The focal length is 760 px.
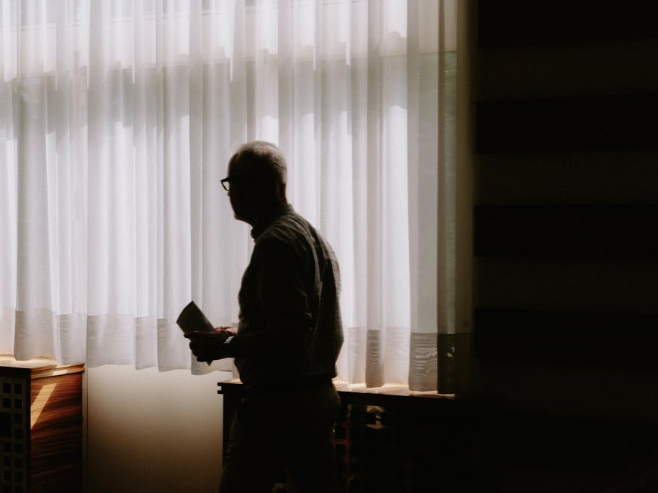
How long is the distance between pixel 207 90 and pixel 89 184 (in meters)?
0.60

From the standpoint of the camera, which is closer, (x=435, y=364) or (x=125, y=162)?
(x=435, y=364)

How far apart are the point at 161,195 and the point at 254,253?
106 centimetres

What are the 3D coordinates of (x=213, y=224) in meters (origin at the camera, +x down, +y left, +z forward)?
(-0.08, 0.41, 2.70)

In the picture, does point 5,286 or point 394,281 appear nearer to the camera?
point 394,281

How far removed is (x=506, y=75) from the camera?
2.36 metres

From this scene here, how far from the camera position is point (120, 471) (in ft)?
9.80

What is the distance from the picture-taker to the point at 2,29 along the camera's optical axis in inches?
121

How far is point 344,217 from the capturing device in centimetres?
256

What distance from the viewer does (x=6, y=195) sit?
304 cm

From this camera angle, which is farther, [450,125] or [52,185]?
[52,185]

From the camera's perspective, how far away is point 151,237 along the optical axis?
2818 millimetres

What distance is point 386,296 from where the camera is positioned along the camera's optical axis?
2.47 m

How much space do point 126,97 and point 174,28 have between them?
0.32 m

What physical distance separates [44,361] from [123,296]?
17.1 inches

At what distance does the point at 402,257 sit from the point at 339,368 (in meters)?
0.44

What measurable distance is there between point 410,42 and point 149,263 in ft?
4.04

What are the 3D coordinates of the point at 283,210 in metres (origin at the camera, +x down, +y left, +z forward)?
(-0.09, 0.12, 1.96)

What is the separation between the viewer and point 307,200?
2582 mm

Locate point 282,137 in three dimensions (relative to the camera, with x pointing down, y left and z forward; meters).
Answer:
(-0.37, 0.16, 2.61)

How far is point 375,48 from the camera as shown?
2.48 metres
